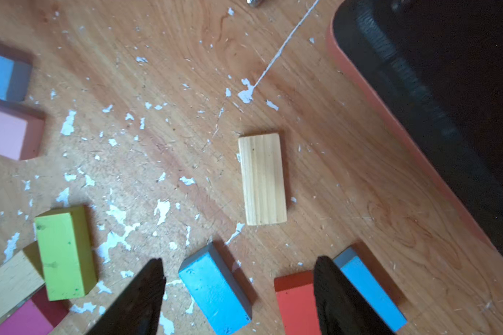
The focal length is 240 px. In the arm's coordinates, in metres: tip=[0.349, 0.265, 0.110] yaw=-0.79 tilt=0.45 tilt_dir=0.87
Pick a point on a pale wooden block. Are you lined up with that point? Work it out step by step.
Pale wooden block: pixel (261, 180)
Going straight down, the gripper lands at: (246, 206)
Gap right in the image ~ 0.011 m
Gap up in the image ~ 0.018 m
Image right, in the arm's axes = (cos(yaw), sin(yaw)) = (cos(-0.79), sin(-0.79)) = (0.704, -0.710)
Image up, in the arm's axes = (-sin(yaw), cos(yaw)) = (0.710, 0.704)
Move = gap right * image right + gap up * image up = 0.011 * (0.704, -0.710) + 0.018 * (0.710, 0.704) = (0.021, 0.005) m
Target = tip + move = (0.349, 0.265) + (0.021, 0.005) = (0.370, 0.270) m
Distance to move = sqrt(0.021**2 + 0.005**2) = 0.022 m
Lined up (within 0.02 m)? 0.022 >= 0.02, so no
